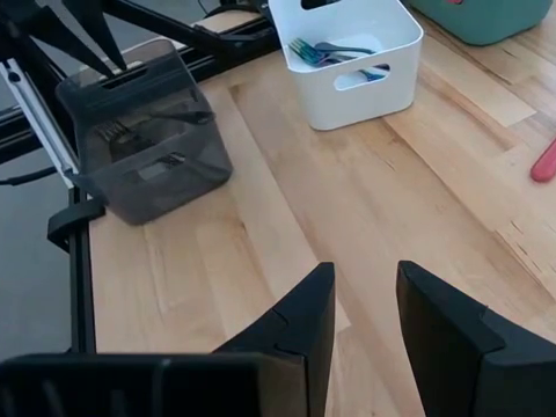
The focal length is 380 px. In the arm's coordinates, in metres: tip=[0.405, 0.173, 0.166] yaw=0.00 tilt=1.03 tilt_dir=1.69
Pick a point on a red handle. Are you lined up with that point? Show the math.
Red handle: at (549, 162)
Where the gripper would land if lowered vertically: (400, 400)
Error right in the picture ≈ 0.155 m
Error up in the picture ≈ 0.190 m
Picture right, in the arm's axes = (cos(yaw), sin(yaw)) = (cos(0.00), sin(0.00)) = (1.000, 0.000)
Picture up, in the arm's axes = (-sin(yaw), cos(yaw)) = (0.000, 1.000)
Move = error right × picture right + error up × picture up = 0.155 × (1.000, 0.000) + 0.190 × (0.000, 1.000) = (0.155, 0.190) m
Target = tip + move = (0.405, 0.173) + (0.155, 0.190) = (0.560, 0.363) m
Distance to move = √(0.155² + 0.190²) = 0.245 m
Lined up (within 0.02 m)? 0.245 ≥ 0.02, so no
